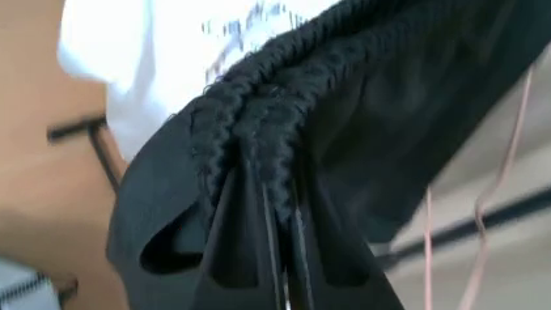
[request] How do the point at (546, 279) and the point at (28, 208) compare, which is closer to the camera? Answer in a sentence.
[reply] The point at (546, 279) is in front.
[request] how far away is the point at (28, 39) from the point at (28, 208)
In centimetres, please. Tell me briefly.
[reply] Close to 59.3 cm.
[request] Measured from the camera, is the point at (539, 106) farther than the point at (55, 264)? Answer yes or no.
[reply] no
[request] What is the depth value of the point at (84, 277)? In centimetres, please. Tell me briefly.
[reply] About 112.9 cm.
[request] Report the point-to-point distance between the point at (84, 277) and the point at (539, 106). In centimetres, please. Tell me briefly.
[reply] Best guess: 110.5 cm.
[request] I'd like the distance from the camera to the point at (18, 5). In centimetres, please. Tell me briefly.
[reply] 140.7 cm, roughly.
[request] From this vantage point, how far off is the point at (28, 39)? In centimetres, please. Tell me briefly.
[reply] Roughly 136.5 cm from the viewpoint.
